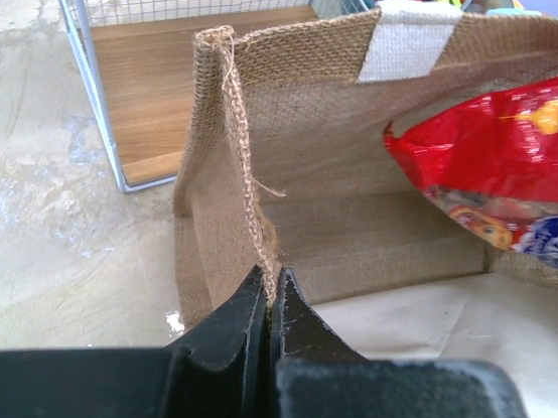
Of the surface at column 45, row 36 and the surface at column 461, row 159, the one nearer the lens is the surface at column 461, row 159.
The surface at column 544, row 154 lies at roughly 0.182 m from the camera.
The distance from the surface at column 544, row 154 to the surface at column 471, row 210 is 0.060 m.
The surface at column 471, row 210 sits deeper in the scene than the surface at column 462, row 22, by 0.082 m.
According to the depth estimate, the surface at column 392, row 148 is 0.240 m from the camera.
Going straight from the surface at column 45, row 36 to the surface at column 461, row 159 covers 0.428 m.
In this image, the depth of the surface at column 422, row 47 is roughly 0.158 m.
